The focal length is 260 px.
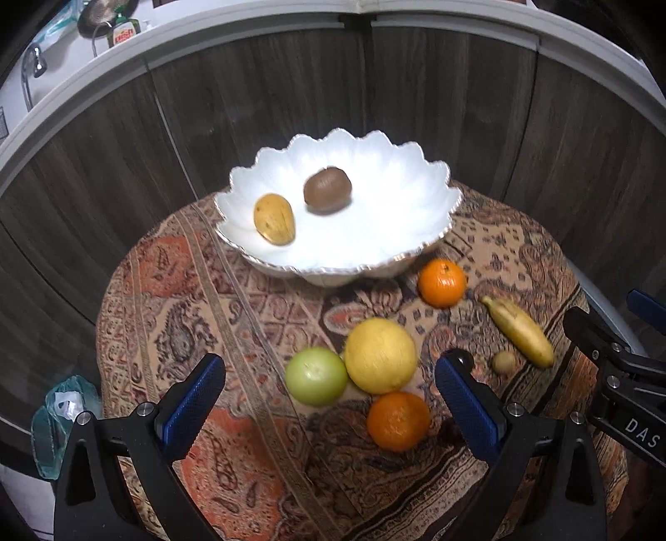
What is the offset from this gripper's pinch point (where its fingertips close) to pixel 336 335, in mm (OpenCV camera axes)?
(6, 14, 102)

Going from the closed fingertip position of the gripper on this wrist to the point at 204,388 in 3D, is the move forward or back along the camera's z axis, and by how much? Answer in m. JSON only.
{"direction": "back", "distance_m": 0.045}

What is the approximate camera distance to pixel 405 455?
0.159 m

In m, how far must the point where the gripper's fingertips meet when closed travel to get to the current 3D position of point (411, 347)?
0.074

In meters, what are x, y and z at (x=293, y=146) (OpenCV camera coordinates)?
(-0.057, -0.210, 0.353)

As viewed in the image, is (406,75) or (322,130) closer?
(406,75)

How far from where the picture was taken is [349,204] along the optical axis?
1.099 ft

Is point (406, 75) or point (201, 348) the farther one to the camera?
point (406, 75)

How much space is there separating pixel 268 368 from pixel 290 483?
4.12 inches

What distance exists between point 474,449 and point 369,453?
0.125 metres

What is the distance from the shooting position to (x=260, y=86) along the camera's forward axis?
0.364 metres

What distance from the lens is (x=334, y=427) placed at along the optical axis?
7.12 inches

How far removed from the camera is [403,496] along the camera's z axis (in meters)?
0.138

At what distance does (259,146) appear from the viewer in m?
0.456

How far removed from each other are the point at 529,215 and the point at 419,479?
445mm

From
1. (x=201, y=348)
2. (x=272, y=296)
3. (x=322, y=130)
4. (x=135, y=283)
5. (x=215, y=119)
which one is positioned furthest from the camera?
(x=322, y=130)

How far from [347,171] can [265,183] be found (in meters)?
0.124

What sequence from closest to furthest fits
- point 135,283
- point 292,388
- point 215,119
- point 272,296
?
1. point 292,388
2. point 272,296
3. point 135,283
4. point 215,119

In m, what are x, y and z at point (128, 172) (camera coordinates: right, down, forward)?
(-0.357, -0.195, 0.317)

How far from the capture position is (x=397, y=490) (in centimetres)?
14.2

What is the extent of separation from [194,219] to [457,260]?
383 mm

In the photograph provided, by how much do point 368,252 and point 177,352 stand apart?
0.233 metres

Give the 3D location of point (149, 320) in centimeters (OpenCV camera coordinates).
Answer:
(-21.7, 4.6, 25.0)

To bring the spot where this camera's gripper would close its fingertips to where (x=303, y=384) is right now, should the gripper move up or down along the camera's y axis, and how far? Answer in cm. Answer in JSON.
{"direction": "down", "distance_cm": 3.8}

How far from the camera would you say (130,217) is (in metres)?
0.370

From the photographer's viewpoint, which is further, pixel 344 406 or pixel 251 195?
pixel 251 195

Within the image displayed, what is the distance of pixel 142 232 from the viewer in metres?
0.406
